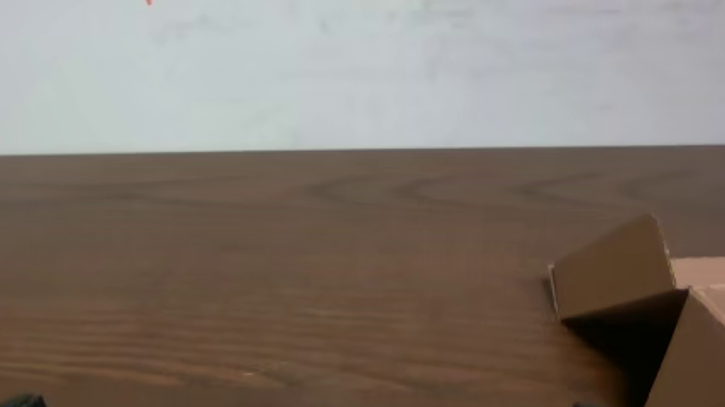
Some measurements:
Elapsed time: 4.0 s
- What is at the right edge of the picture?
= An open cardboard box.
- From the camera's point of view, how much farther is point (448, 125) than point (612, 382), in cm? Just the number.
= 28.1
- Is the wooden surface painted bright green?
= No, it's brown.
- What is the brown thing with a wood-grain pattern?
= It is a wooden surface, likely a tabletop.
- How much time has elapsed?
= 4.0 s
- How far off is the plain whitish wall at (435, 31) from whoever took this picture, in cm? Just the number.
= 55.8
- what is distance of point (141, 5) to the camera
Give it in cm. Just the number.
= 54.0
